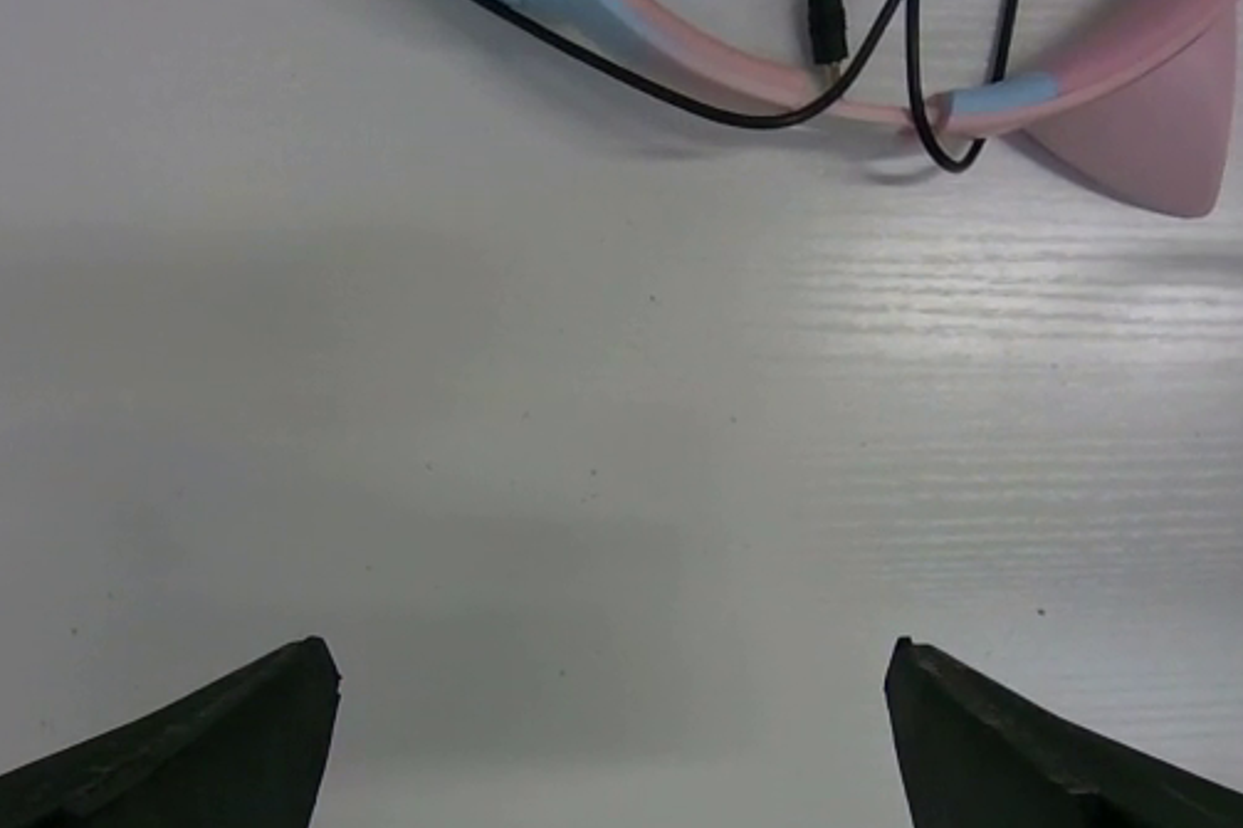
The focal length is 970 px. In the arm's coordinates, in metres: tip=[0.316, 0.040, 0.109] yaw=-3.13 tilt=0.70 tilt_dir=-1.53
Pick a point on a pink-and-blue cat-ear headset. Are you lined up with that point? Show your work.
Pink-and-blue cat-ear headset: pixel (1133, 102)
Going straight down, the gripper lands at: (635, 545)
Error right in the image ≈ 0.110 m
Error up in the image ≈ 0.101 m
Image right, in the arm's axes = (cos(yaw), sin(yaw)) = (cos(-3.13), sin(-3.13)) = (-1.000, -0.012)
Image up, in the arm's axes = (-sin(yaw), cos(yaw)) = (0.012, -1.000)
Move = error right · image right + error up · image up = 0.110 · (-1.000, -0.012) + 0.101 · (0.012, -1.000) = (-0.109, -0.102) m
New position = tip + move = (0.316, 0.040) + (-0.109, -0.102) = (0.207, -0.062) m
Distance to move = √((-0.109)² + (-0.102)²) = 0.149 m
Lined up (within 0.02 m)? 0.149 ≥ 0.02, so no
